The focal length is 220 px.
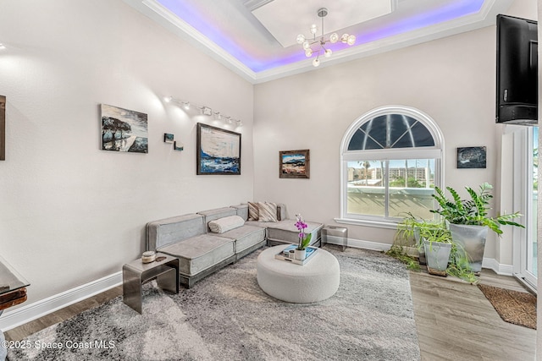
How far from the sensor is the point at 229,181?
15.0ft

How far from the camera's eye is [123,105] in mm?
2801

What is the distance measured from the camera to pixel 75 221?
7.86 feet

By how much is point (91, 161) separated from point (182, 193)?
130 centimetres

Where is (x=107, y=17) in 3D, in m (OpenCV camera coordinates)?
(-1.97, -1.96, 2.62)

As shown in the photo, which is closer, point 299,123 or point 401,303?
point 401,303

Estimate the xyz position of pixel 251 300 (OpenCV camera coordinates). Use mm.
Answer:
(-207, 1309, 2383)

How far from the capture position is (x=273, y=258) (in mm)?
2703

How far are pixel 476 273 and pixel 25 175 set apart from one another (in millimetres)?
5370

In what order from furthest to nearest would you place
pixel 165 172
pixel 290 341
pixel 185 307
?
pixel 165 172 → pixel 185 307 → pixel 290 341

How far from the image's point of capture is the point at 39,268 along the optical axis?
2156mm

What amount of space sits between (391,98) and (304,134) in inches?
66.7

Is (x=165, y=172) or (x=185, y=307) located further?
(x=165, y=172)

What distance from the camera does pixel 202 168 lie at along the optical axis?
392 cm

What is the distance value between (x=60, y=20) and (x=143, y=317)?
10.3 ft

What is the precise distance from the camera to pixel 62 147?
7.52ft

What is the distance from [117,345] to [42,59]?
2749 mm

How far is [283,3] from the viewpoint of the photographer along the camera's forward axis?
2.85 metres

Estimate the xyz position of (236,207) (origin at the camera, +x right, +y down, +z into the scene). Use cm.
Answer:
(-70, 55, 445)

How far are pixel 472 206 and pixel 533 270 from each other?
0.94 meters

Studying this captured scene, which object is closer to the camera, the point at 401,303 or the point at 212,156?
the point at 401,303

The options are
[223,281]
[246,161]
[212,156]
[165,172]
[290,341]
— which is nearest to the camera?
[290,341]

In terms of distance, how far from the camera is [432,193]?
143 inches
